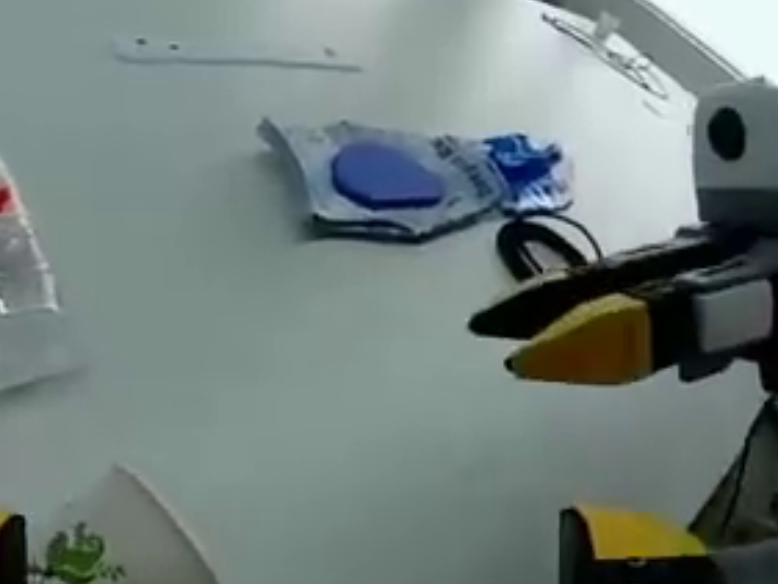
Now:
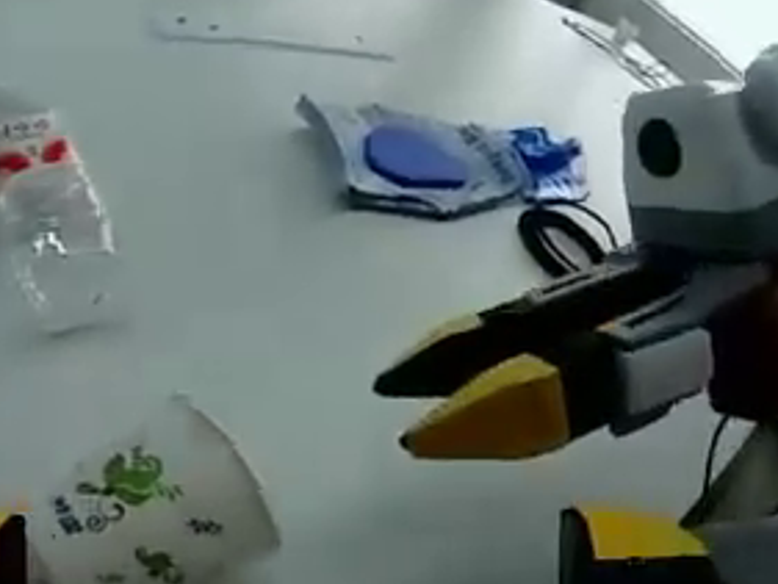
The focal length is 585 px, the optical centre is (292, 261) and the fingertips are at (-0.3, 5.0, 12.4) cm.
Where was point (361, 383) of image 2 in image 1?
[326, 421]
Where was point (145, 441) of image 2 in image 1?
[87, 518]
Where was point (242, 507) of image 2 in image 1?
out of view
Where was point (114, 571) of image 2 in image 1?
out of view
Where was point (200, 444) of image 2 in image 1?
[143, 520]
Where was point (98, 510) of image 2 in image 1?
out of view
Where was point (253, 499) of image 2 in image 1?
[201, 574]
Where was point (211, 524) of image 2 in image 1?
out of view
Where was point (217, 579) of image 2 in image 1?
out of view
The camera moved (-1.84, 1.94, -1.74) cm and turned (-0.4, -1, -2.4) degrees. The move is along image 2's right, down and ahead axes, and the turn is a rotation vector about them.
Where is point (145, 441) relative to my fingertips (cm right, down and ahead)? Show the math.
Same point in image 1: (87, 518)
Lens distortion: too large to triangulate
Estimated depth ≈ 19.8 cm
Right of the camera ≈ -5.3 cm
Down from the camera ≈ 6.5 cm
Offset = (right, down, depth) − fingertips = (-5.3, 6.5, 19.8) − (-0.3, 5.0, 12.4) = (-5.0, 1.5, 7.4) cm
Between the fingers? no
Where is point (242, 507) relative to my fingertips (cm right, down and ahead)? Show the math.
Same point in image 1: out of view, so can't triangulate
Estimated depth ≈ 19.2 cm
Right of the camera ≈ -1.8 cm
Down from the camera ≈ 8.7 cm
Offset = (right, down, depth) − fingertips = (-1.8, 8.7, 19.2) − (-0.3, 5.0, 12.4) = (-1.5, 3.7, 6.8) cm
Between the fingers? no
